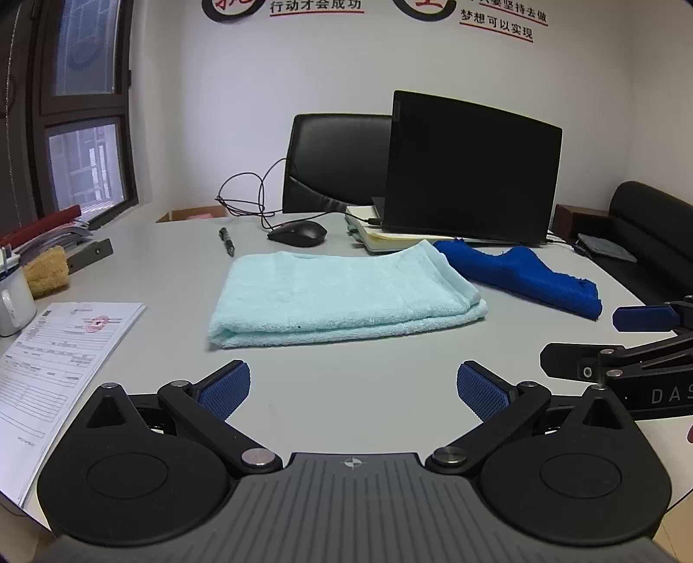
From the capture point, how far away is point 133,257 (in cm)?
51.0

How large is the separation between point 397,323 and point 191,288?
0.28 metres

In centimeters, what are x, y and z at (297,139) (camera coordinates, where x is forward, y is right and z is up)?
(94.7, -15.6, 44.3)

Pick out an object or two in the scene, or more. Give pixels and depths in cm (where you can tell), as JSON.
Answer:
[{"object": "light blue towel", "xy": [342, 299], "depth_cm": 34.3}, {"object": "dark blue cloth", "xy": [524, 273], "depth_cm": 37.1}, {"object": "pen", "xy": [227, 240], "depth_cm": 53.6}, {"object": "black laptop", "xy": [468, 169], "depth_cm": 46.6}, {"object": "sponge", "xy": [45, 269]}, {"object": "mouse", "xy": [299, 234], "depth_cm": 52.3}]

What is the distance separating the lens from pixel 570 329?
12.03 inches

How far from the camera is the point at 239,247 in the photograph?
533 millimetres

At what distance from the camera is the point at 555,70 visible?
1429mm

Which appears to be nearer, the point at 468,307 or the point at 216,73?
the point at 468,307

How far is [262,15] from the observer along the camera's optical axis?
50.85 inches

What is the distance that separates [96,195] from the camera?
3.913ft

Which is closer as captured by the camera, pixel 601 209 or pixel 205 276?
pixel 205 276

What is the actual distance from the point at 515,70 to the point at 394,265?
6.177 ft

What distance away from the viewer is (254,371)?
271 mm

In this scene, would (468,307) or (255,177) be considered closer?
(468,307)

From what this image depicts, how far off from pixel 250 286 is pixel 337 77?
1581mm

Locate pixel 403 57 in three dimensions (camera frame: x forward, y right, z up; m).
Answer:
(1.453, 0.299, 1.224)

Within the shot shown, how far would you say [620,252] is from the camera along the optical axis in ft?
4.79

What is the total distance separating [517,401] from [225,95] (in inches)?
75.27
